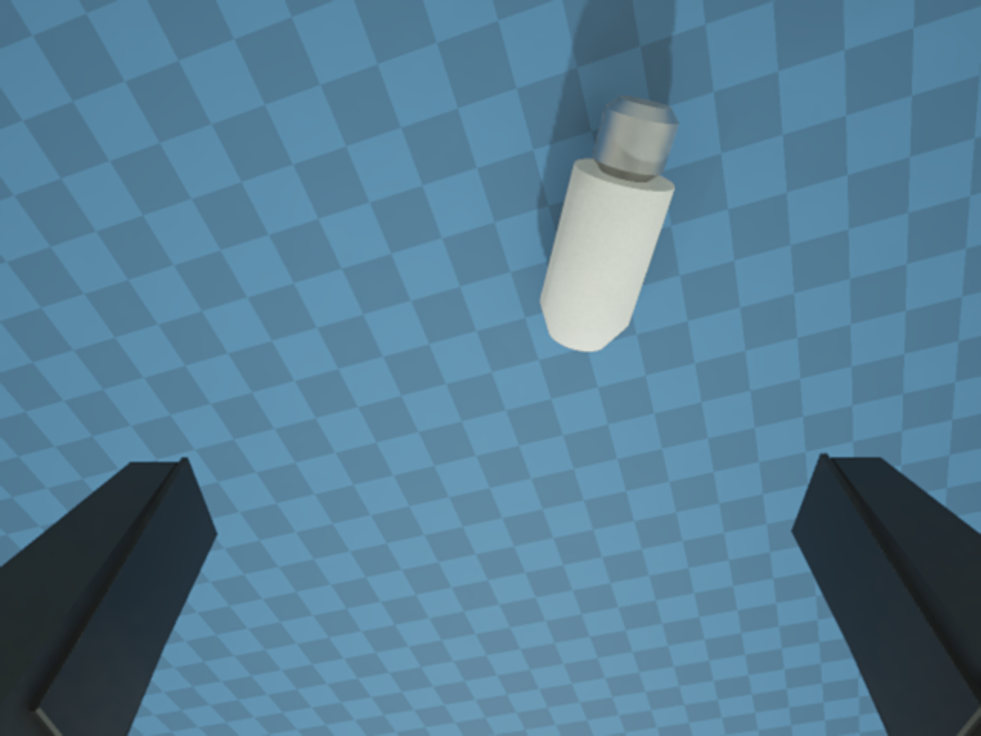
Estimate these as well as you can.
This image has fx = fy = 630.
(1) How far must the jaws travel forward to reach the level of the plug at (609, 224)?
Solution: The approach depth from the fingertips to the plug at (609, 224) is about 0.054m.
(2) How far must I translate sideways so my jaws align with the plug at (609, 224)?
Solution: The left/right gap between the gripper fingers and the plug at (609, 224) measures 0.021m to the right.
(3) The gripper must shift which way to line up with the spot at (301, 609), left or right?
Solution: Relative to my fingers, the spot at (301, 609) is on my left.
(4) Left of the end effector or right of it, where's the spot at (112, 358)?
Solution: Measured against the claw, the spot at (112, 358) lies left.
